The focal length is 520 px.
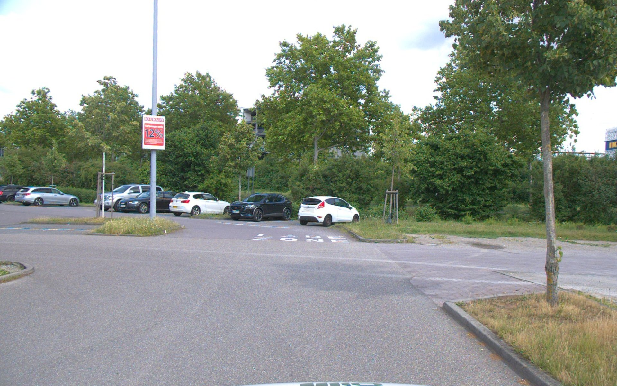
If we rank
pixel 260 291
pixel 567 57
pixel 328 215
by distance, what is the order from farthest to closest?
pixel 328 215 → pixel 260 291 → pixel 567 57

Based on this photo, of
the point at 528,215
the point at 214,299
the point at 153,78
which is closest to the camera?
the point at 214,299

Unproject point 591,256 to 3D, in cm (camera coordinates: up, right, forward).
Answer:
(-171, 749, 1400)

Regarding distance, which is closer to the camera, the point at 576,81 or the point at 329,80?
the point at 576,81

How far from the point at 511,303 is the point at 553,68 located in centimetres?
293

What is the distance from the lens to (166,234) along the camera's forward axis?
17.2m

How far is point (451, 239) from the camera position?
17.8 metres

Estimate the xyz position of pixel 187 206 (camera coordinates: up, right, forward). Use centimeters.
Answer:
(-91, -742, 3063)

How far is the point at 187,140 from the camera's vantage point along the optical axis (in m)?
42.4

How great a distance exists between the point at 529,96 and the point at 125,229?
13.3 m

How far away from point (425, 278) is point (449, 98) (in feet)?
102

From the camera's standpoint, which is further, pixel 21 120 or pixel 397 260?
pixel 21 120

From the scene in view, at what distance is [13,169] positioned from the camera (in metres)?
53.4

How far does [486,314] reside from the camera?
243 inches

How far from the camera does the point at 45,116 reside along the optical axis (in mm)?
68313

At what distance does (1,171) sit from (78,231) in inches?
1842

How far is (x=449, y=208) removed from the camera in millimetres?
31027

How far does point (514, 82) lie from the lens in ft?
20.4

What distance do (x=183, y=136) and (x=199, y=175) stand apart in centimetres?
330

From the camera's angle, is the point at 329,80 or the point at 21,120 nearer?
the point at 329,80

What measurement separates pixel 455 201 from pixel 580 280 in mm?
21816

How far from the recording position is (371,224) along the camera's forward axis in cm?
2242

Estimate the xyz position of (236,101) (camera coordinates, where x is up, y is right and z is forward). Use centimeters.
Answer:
(875, -799, 5406)
